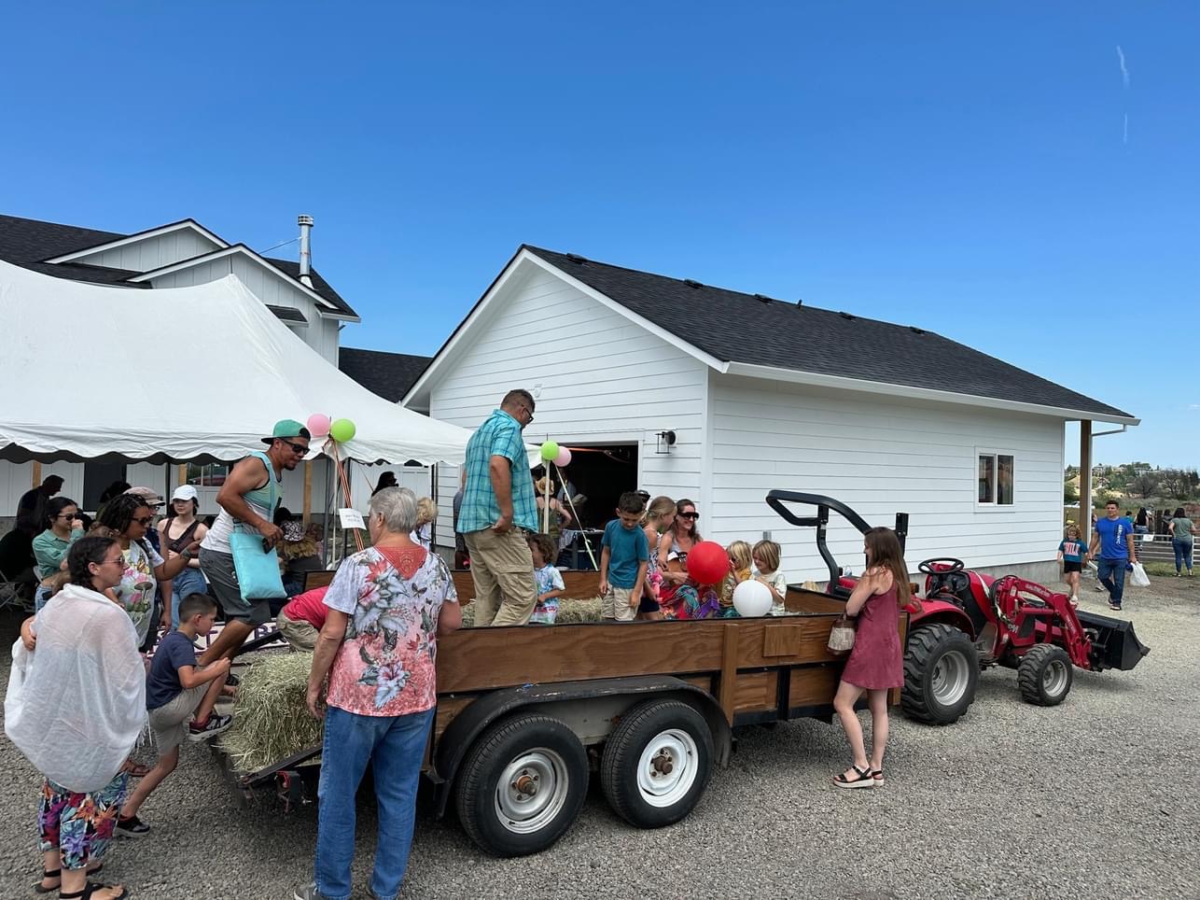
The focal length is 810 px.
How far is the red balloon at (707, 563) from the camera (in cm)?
535.5
